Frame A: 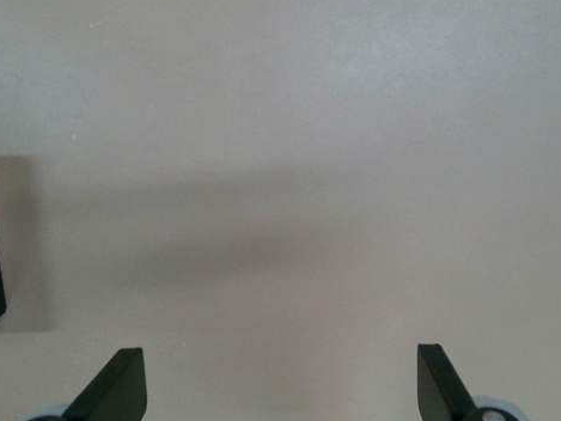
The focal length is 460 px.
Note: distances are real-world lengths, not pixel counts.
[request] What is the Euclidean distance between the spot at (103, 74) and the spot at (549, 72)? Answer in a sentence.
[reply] A string stretched from the spot at (103, 74) to the spot at (549, 72) would measure 56.4 centimeters.
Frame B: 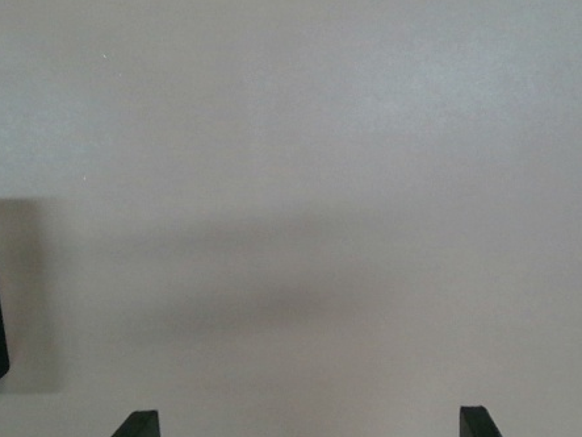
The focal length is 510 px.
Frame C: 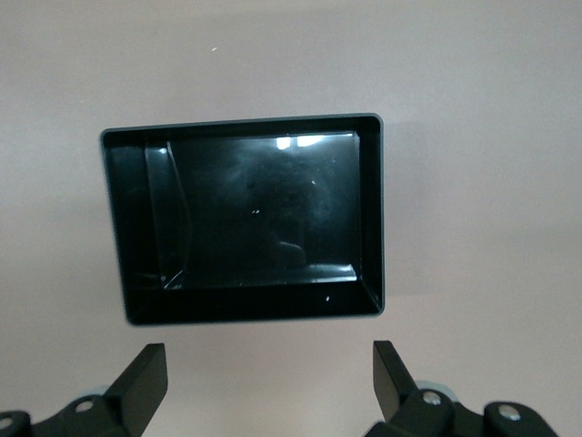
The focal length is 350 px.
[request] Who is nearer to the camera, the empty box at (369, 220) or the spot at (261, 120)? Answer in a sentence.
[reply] Of the empty box at (369, 220) and the spot at (261, 120), the lower depth value goes to the spot at (261, 120).
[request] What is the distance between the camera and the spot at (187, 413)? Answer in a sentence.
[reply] The distance from the camera to the spot at (187, 413) is 57.8 centimeters.
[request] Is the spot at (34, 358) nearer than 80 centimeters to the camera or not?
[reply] yes
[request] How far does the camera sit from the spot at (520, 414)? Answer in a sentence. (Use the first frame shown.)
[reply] The scene depth at the spot at (520, 414) is 64.1 centimeters.
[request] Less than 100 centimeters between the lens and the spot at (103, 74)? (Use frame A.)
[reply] yes
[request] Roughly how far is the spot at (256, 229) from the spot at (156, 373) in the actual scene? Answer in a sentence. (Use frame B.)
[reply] In the real scene, the spot at (256, 229) and the spot at (156, 373) are separated by 23.2 centimeters, point to point.
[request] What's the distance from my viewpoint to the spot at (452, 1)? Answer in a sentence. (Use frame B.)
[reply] The camera sees the spot at (452, 1) at a depth of 54.8 centimeters.
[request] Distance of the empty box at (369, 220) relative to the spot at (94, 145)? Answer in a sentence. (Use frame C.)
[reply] A string stretched from the spot at (94, 145) to the empty box at (369, 220) would measure 40.4 centimeters.
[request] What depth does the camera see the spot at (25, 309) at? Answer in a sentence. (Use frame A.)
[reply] In camera coordinates, the spot at (25, 309) has a depth of 69.5 centimeters.
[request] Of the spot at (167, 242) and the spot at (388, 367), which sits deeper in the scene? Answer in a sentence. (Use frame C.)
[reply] Looking at the spot at (167, 242) and the spot at (388, 367), the one further back is the spot at (167, 242).
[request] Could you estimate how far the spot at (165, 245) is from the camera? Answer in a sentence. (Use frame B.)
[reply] The spot at (165, 245) lies at roughly 64.0 centimeters from the camera.
